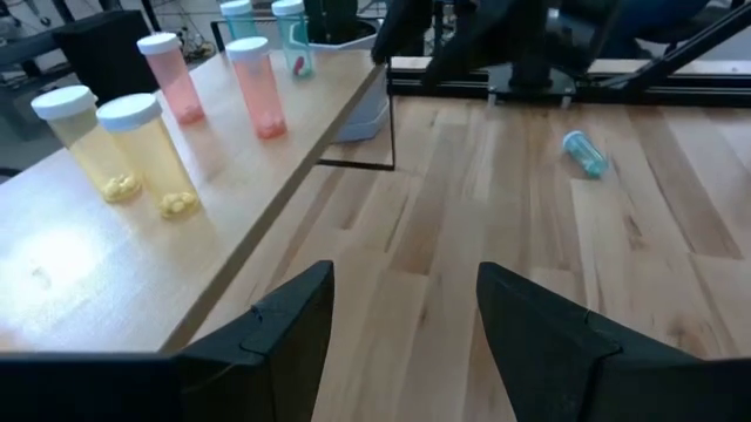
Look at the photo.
### Turning the photo upside down by spinning it 180 degrees, on which side would the white cap at (129, 111) appear, left or right?
right

### Assuming identical actual sizes, which would cover fewer pixels: the pink bottle at (160, 45) or the white cap at (129, 111)?
the pink bottle

### Is the right half of the image free of the pink bottle at (160, 45)?
yes

### If a fog effect that thickens with distance were added to this image, which of the white cap at (129, 111) or the pink bottle at (160, 45) would stay more clearly visible?
the white cap

### Cropping away the upper part of the picture bit by bit, which of the white cap at (129, 111) or the pink bottle at (160, 45) is the last to remain?
the white cap

### If the white cap at (129, 111) were shoved to the left across the picture, would it head toward the edge or the middle?
the edge

